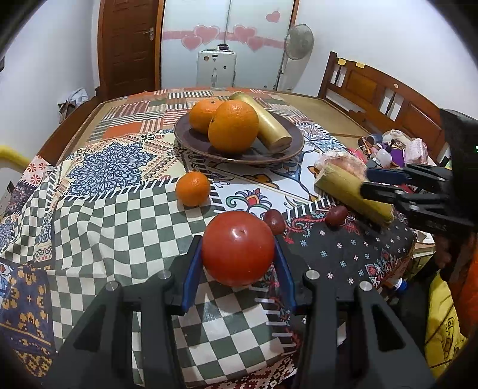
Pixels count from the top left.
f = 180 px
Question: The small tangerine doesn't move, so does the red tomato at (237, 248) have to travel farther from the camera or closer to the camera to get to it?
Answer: farther

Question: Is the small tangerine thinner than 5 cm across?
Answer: Yes

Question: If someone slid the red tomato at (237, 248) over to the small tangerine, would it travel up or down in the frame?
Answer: up

